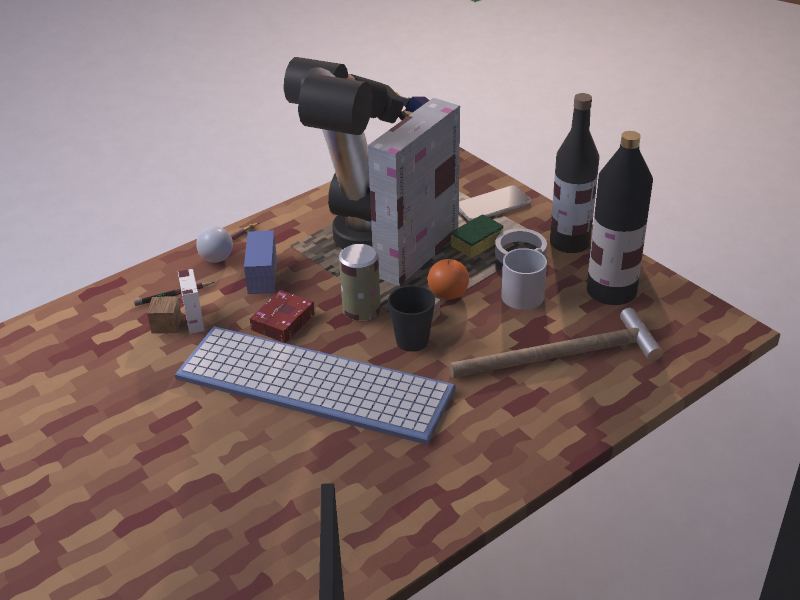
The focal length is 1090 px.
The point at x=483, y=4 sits four hundred fifty-nine centimetres from the camera.
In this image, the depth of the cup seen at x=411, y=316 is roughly one hundred seventy-four centimetres.
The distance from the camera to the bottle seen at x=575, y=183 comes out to one hundred ninety-two centimetres.
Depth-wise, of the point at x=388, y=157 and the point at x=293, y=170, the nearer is the point at x=388, y=157.
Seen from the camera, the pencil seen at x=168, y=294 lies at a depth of one hundred ninety-three centimetres.
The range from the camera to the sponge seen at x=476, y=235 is two hundred centimetres.
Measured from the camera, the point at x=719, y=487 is two hundred forty-five centimetres away.
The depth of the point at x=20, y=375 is one hundred seventy-eight centimetres.
